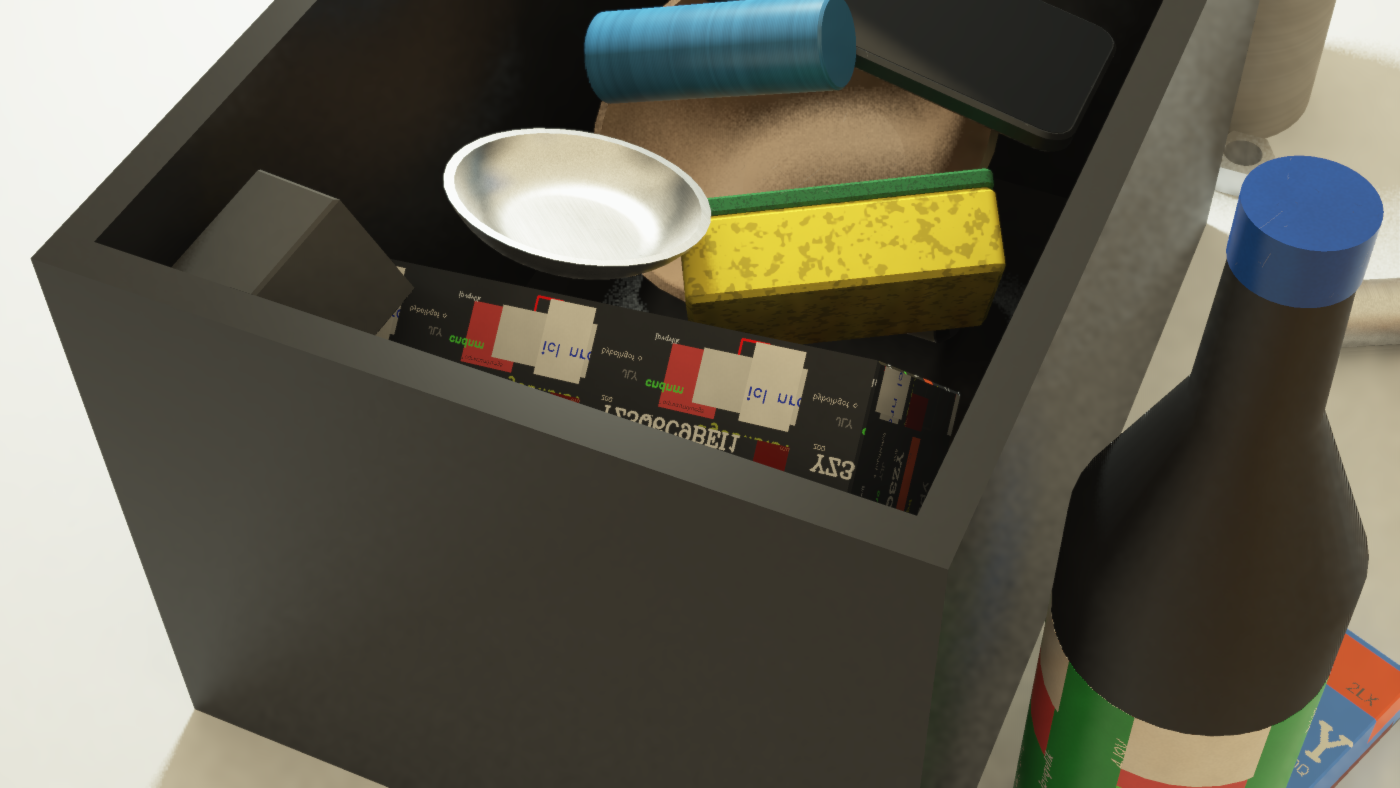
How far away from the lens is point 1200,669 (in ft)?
1.637

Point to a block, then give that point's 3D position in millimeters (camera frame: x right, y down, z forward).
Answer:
[299, 255], at (-111, -38, 560)

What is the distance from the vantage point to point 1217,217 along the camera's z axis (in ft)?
2.838

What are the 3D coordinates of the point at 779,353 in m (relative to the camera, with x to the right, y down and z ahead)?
(0.022, -0.011, 0.556)

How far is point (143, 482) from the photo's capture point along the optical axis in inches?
23.82

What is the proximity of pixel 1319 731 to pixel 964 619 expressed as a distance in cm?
20.2

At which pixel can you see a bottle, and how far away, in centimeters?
(1217, 525), 48.0 centimeters

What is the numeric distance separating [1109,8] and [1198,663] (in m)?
0.368

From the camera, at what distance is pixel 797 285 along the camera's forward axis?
639 millimetres

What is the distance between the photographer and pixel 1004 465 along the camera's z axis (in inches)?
19.87

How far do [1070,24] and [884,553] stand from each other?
0.320 metres

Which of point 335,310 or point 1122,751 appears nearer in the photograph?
point 1122,751

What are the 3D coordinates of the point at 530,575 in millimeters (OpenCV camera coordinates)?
(-46, 49, 549)

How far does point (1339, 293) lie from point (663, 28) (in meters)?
0.313

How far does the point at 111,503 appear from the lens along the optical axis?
76.9 centimetres

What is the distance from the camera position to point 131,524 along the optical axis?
2.060 ft

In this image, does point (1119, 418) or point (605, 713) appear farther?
point (1119, 418)

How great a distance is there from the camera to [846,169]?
0.784 metres

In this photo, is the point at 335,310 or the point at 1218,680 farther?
the point at 335,310
